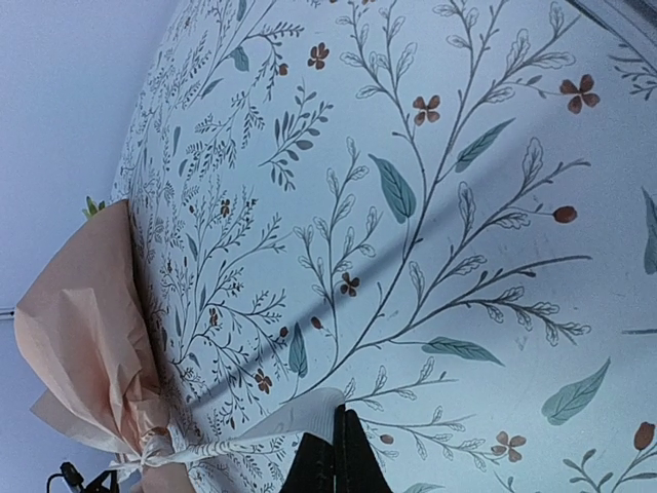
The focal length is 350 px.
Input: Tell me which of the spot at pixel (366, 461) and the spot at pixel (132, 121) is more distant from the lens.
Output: Checking the spot at pixel (366, 461) against the spot at pixel (132, 121), the farther from the camera turns out to be the spot at pixel (132, 121).
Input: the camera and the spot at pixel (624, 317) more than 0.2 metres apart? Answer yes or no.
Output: No
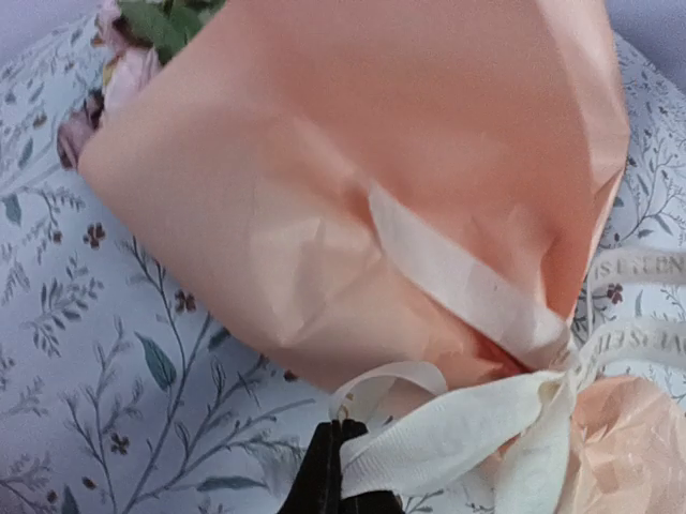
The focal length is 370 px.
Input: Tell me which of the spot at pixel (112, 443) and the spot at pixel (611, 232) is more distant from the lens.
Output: Checking the spot at pixel (112, 443) against the spot at pixel (611, 232), the farther from the camera turns out to be the spot at pixel (611, 232).
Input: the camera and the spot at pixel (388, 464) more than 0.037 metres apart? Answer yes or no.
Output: Yes
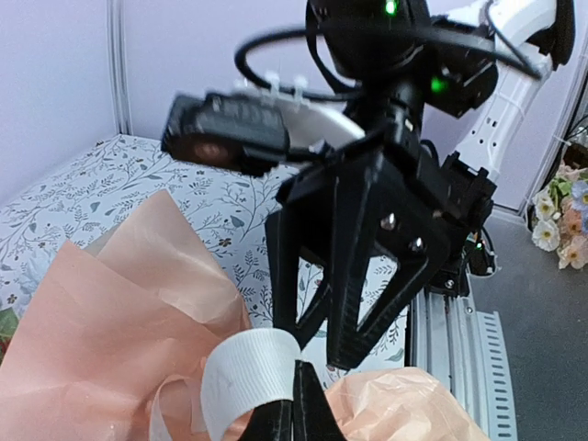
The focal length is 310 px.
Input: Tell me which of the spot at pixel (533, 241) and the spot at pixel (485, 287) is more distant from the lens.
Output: Checking the spot at pixel (533, 241) against the spot at pixel (485, 287), the farther from the camera turns out to be the spot at pixel (533, 241).
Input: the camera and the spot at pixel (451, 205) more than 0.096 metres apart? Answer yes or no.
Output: Yes
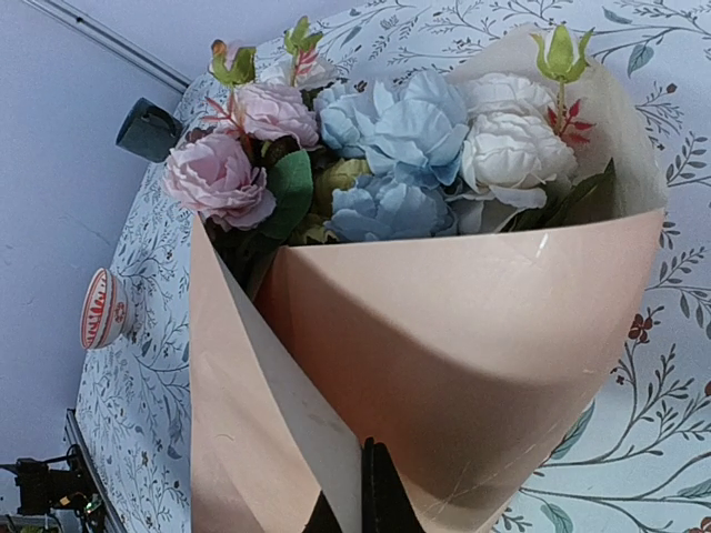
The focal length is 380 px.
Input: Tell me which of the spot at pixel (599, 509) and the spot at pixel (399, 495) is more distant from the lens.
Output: Checking the spot at pixel (599, 509) against the spot at pixel (399, 495), the farther from the camera turns out to be the spot at pixel (599, 509).
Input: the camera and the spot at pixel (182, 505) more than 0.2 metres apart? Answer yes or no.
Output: Yes
